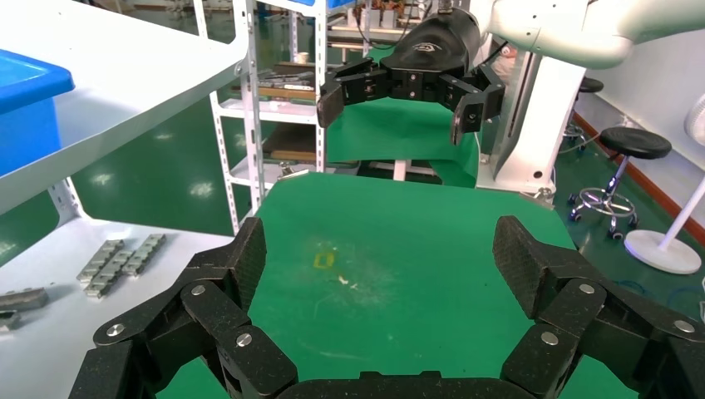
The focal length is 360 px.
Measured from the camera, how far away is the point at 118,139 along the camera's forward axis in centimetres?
33.8

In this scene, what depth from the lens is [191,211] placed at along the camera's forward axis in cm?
206.3

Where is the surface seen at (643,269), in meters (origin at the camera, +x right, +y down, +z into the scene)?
(1.557, 0.353, 1.920)

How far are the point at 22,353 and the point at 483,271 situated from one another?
2.378 ft

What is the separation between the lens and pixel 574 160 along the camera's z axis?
9.636 feet

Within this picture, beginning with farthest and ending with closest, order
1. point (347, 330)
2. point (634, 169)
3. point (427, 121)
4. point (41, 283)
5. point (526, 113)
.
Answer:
point (634, 169) > point (526, 113) > point (427, 121) > point (41, 283) > point (347, 330)

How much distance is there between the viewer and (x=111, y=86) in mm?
439

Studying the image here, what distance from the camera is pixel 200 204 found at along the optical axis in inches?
83.78

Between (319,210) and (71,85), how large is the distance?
48.4cm

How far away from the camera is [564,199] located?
95.23 inches

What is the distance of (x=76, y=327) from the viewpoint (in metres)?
0.586

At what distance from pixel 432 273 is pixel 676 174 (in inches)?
104.48

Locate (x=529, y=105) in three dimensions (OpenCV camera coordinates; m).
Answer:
(0.869, -0.489, 1.780)

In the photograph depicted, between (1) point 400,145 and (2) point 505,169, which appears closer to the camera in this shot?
(1) point 400,145

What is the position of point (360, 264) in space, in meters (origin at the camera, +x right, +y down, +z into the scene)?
(0.011, 0.101, 0.599)

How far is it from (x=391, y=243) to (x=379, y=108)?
0.819 m

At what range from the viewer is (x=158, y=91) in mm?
440

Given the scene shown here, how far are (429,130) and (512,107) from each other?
2.290ft

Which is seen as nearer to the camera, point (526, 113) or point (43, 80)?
point (43, 80)

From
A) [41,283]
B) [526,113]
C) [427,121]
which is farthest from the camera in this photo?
[526,113]

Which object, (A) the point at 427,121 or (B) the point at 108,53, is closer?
(B) the point at 108,53

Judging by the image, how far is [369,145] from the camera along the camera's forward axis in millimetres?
1433

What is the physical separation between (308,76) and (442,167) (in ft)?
2.476
